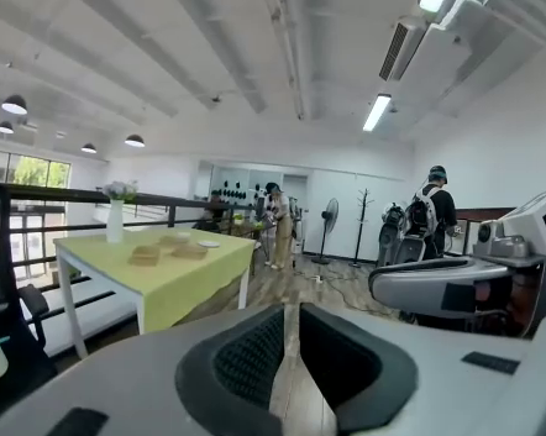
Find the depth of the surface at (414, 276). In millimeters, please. 110
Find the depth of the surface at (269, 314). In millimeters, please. 91
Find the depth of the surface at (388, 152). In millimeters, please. 3852
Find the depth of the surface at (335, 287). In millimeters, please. 2595
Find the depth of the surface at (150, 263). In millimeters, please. 705
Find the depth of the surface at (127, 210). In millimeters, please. 5330
